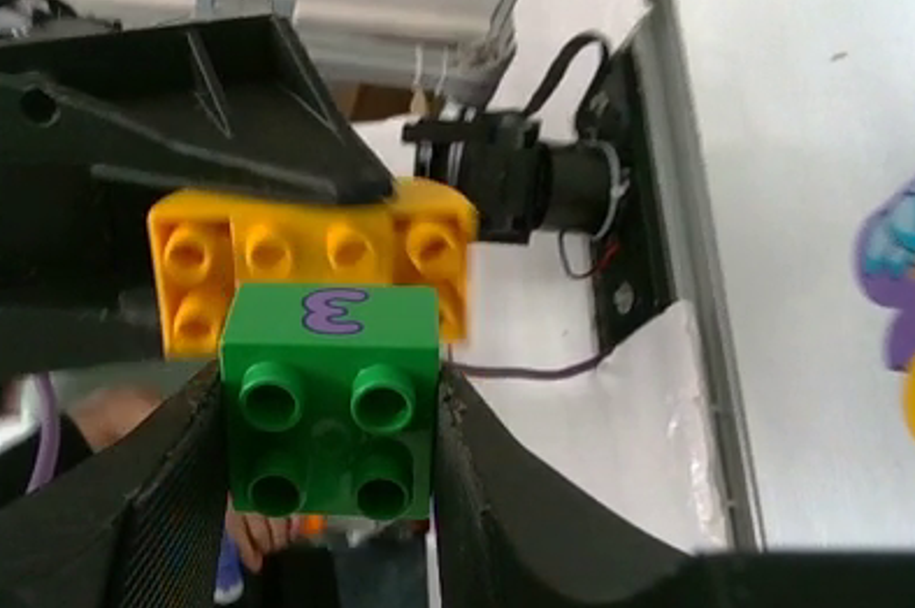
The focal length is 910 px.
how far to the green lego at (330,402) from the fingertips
1.7 cm
